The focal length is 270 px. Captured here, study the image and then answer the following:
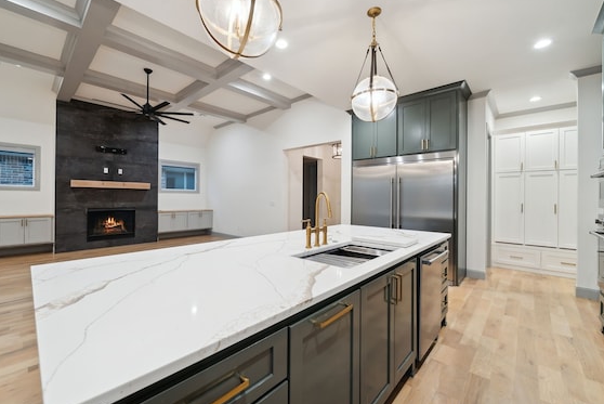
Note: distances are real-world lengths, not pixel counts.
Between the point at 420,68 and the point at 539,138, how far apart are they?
2733 millimetres

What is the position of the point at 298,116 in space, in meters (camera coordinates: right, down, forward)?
(-0.10, -1.92, 5.97)

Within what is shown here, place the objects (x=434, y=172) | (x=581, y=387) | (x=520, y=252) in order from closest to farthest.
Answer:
(x=581, y=387)
(x=434, y=172)
(x=520, y=252)

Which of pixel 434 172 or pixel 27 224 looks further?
pixel 27 224

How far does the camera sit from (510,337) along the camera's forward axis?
253 cm

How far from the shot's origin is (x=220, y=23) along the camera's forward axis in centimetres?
140

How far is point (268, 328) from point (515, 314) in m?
3.31

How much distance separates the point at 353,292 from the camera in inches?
49.1

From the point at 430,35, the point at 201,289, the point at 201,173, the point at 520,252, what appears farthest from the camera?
the point at 201,173

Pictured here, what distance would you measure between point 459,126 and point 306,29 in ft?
8.49

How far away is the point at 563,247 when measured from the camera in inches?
171

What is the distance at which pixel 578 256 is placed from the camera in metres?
3.50

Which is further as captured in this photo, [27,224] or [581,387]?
[27,224]

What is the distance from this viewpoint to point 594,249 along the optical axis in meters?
3.39

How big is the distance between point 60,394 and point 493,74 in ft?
15.4

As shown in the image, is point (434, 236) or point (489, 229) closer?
point (434, 236)

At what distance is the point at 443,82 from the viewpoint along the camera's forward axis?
3817 mm

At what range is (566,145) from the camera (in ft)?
14.2

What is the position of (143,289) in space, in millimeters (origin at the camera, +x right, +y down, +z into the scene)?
(-612, 336, 1013)

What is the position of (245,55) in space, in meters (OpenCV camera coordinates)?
(-0.34, -0.86, 1.55)

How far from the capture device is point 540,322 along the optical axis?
2.83 meters

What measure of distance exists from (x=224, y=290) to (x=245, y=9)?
4.53ft

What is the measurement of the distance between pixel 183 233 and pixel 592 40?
8.64 m
